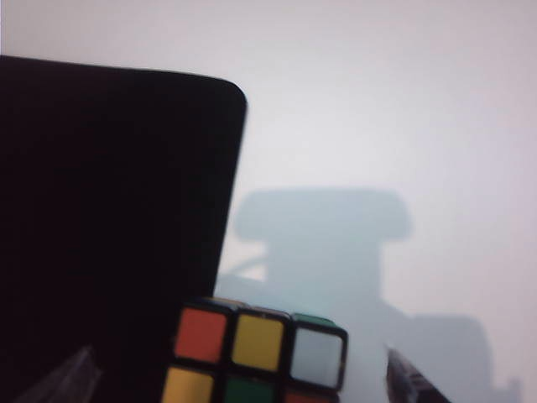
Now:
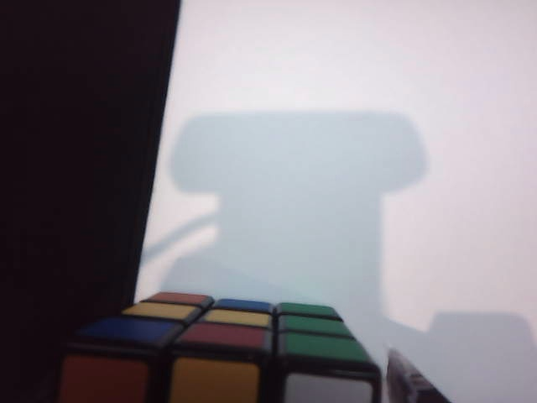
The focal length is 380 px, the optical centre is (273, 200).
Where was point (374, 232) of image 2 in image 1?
[371, 269]
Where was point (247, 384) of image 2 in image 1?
[296, 340]
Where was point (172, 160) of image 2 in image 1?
[237, 219]
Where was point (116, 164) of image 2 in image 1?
[202, 221]
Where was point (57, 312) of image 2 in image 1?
[160, 318]
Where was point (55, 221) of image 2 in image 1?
[162, 257]
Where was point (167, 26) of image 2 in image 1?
[237, 135]
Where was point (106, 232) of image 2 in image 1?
[194, 266]
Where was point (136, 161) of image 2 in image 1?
[215, 220]
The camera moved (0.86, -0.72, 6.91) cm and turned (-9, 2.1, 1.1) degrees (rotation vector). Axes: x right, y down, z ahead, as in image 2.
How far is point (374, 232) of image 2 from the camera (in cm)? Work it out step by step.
Same point in image 1: (371, 269)
Lens distortion: small
Without the rotation = (371, 269) rotated by (9, -2.1, -1.1) degrees = (356, 207)
Disparity in y = 207 - 232 = -25 px
Pixels from centre = 207 - 200 = 7 px
Depth = (focal length × move down - pixels from centre × move ahead) / disparity = (380 × (-0.72) - 7 × 6.91) / (-25) = (-273.6 - 48.37) / (-25) = -321.97 / (-25) = 12.9 cm
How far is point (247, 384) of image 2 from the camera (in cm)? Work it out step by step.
Same point in image 1: (296, 340)
Lens distortion: small
Without the rotation = (296, 340) rotated by (9, -2.1, -1.1) degrees = (283, 275)
Disparity in y = 275 - 384 = -109 px
Pixels from centre = 275 - 200 = 75 px
Depth = (focal length × move down - pixels from centre × move ahead) / disparity = (380 × (-0.72) - 75 × 6.91) / (-109) = (-273.6 - 518.25) / (-109) = -791.85 / (-109) = 7.3 cm
